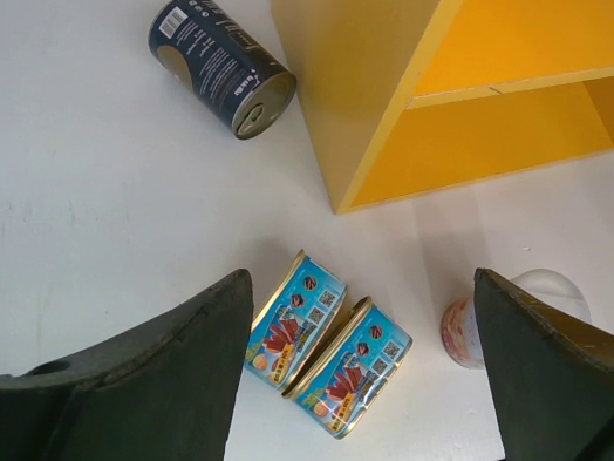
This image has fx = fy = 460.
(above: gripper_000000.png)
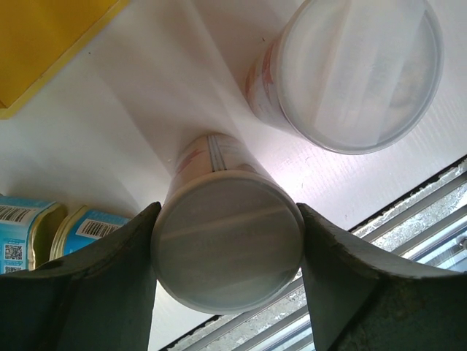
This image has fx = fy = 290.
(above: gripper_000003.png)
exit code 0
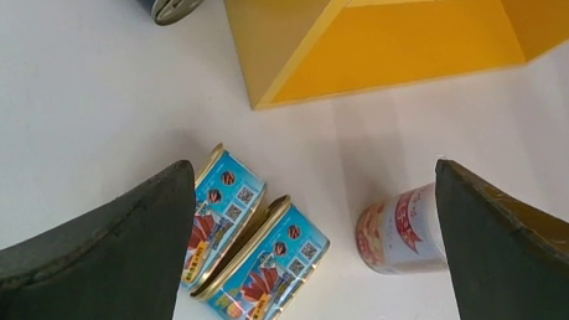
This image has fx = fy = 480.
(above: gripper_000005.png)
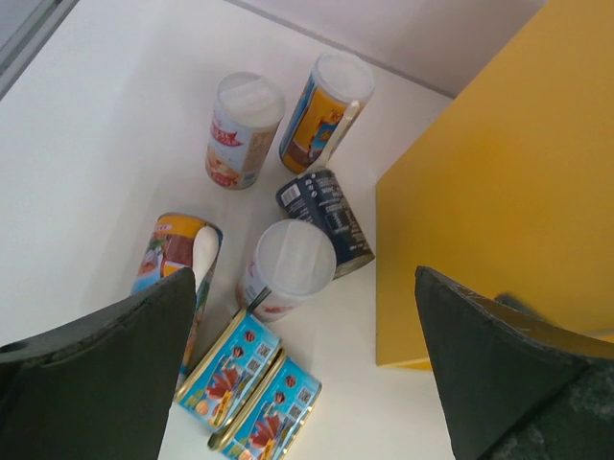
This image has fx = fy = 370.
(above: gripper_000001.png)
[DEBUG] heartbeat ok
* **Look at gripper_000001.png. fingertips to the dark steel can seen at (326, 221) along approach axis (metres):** 0.168
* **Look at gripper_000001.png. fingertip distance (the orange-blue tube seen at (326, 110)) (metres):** 0.264
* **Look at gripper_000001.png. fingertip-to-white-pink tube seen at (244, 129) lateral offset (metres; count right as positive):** -0.056
